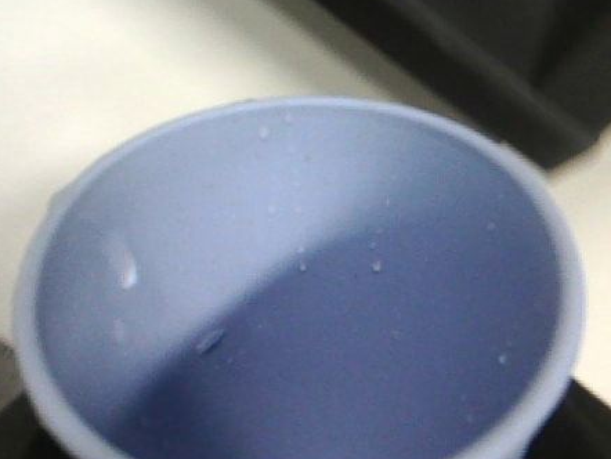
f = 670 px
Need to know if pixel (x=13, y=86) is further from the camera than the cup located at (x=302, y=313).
yes

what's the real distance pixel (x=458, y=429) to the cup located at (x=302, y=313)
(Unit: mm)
43 mm

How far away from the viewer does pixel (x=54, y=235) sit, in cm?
10.6 cm

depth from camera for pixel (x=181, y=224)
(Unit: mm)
138 mm

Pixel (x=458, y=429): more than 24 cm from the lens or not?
no

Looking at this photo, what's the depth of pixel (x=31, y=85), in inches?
14.9 in

